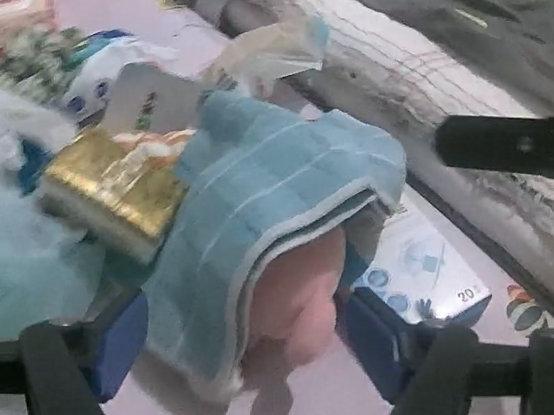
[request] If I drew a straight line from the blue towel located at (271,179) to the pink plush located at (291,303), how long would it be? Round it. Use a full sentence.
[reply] A straight line from the blue towel located at (271,179) to the pink plush located at (291,303) would be 2 in long.
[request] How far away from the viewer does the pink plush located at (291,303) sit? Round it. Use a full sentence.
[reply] The pink plush located at (291,303) lies at roughly 9 in from the camera.
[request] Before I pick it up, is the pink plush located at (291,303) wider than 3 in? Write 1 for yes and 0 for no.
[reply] 0
